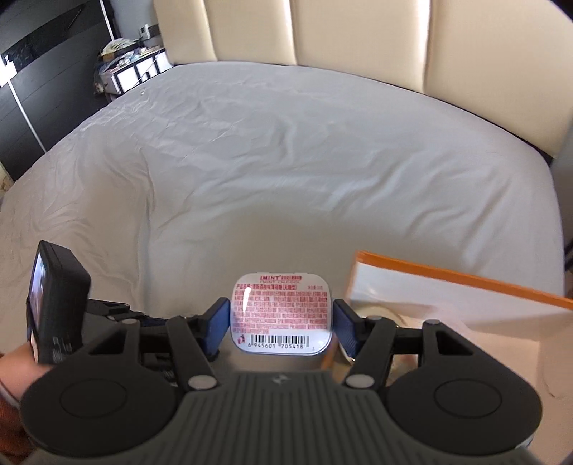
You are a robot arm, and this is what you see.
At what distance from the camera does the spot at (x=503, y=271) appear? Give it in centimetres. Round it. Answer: 30 cm
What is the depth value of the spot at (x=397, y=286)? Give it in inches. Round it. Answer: 9 in
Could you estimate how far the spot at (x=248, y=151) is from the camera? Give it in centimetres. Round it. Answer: 53 cm
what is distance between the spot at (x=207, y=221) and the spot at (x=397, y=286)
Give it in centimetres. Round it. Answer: 30 cm
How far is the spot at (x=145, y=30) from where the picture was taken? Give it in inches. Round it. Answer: 53 in
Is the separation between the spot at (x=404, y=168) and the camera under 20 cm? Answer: Nope
